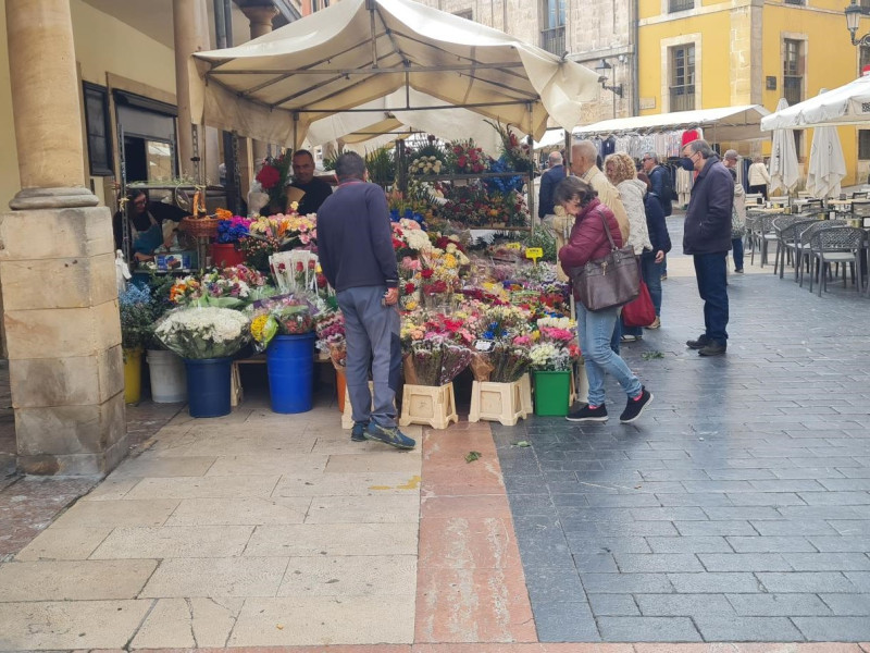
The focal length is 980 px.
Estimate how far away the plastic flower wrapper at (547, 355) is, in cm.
706.2
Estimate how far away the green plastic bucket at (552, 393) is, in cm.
719.5
